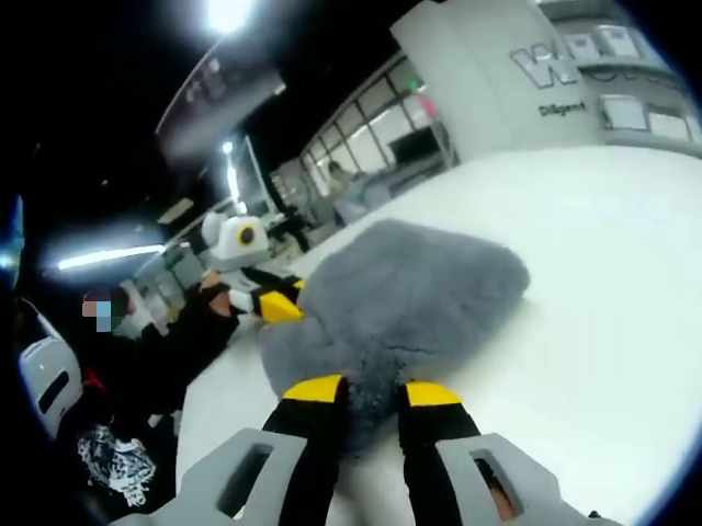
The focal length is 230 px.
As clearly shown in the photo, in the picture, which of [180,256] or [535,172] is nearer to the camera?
[535,172]

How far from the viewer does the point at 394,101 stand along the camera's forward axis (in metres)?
3.15

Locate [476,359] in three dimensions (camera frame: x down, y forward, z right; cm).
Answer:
(5.7, 13.4, 7.2)

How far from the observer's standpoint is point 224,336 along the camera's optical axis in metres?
0.34

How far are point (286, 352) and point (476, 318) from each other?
5.46 inches

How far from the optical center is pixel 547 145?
1.53 meters

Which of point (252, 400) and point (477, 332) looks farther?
point (252, 400)

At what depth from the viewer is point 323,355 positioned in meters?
0.15

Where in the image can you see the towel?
[416,285]

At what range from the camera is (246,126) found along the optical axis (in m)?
0.48

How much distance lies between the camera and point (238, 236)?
0.25 m

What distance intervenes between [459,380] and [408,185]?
7.825 ft

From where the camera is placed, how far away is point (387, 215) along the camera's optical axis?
2.016 feet

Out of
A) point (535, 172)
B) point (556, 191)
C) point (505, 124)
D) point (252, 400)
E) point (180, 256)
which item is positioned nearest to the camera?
point (252, 400)

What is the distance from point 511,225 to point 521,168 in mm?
384

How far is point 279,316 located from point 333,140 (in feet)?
18.34

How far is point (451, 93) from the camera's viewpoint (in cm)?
189.5

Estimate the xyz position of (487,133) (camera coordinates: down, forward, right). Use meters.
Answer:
(-1.537, 1.952, 1.315)
